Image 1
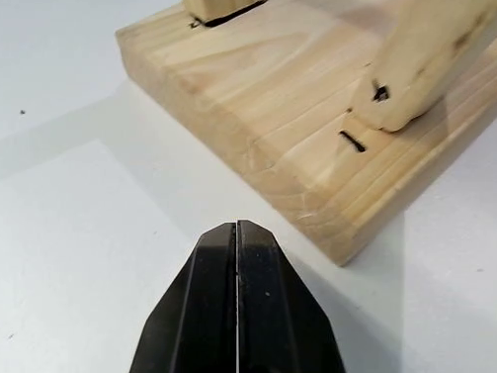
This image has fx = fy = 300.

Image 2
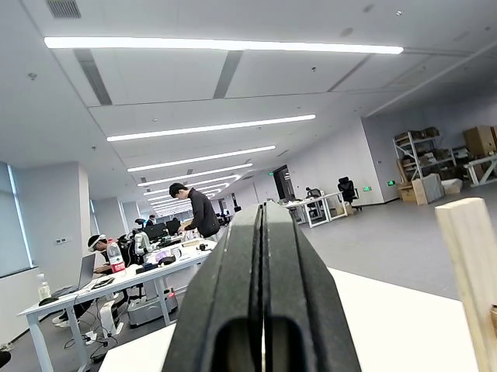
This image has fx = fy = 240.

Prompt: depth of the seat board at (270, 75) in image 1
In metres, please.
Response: around 0.124m

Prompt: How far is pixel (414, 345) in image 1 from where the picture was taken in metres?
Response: around 0.090m

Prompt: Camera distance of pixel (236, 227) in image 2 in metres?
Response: around 0.077m

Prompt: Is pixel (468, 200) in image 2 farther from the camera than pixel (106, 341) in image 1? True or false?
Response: true

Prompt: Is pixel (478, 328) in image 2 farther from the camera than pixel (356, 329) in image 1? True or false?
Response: true

